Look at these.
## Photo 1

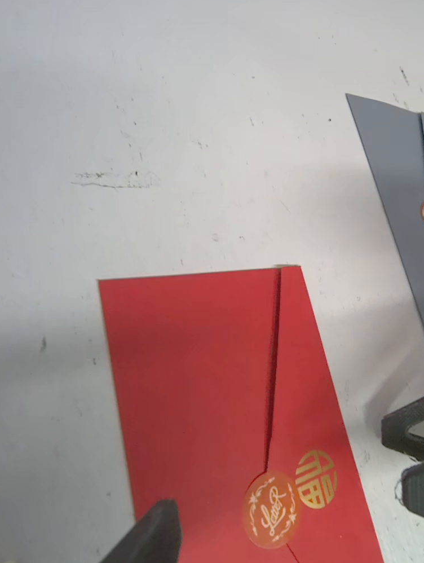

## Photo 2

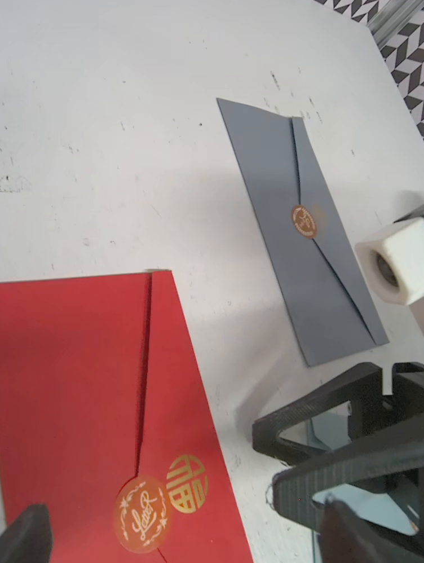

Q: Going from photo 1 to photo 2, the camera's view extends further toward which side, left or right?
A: right
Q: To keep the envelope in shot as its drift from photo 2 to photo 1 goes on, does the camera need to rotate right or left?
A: right
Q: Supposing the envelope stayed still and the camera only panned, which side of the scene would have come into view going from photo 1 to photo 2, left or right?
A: right
